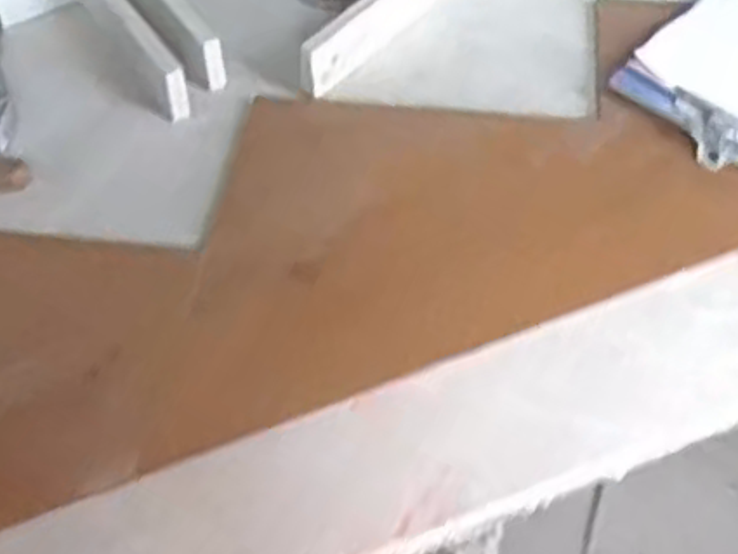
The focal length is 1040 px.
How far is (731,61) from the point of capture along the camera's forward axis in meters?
0.83

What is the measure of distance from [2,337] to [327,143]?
252 mm

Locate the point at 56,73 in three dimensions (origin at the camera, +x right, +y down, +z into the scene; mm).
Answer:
(-258, -169, 852)

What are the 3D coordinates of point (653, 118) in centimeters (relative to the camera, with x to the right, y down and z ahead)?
(23.5, -13.1, 84.7)

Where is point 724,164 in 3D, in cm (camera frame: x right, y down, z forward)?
(27.1, -8.7, 78.3)

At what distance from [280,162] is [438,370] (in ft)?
0.60

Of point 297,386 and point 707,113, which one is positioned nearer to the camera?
point 297,386

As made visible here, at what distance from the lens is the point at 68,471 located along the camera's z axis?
64.8 cm

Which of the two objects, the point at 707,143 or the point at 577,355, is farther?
the point at 707,143

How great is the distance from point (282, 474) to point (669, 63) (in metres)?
0.46

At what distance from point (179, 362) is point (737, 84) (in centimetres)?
48.6

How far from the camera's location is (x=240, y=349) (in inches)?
26.86

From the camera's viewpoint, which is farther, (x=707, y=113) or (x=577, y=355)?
(x=707, y=113)

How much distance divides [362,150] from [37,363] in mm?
261

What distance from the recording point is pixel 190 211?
857mm

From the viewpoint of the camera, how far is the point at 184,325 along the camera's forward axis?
686 mm

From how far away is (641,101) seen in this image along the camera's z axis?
0.81 meters

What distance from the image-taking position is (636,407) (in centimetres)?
67.1

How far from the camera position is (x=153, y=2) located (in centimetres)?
88.6

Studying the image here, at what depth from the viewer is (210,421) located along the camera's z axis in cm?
67.1

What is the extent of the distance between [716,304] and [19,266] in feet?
1.56
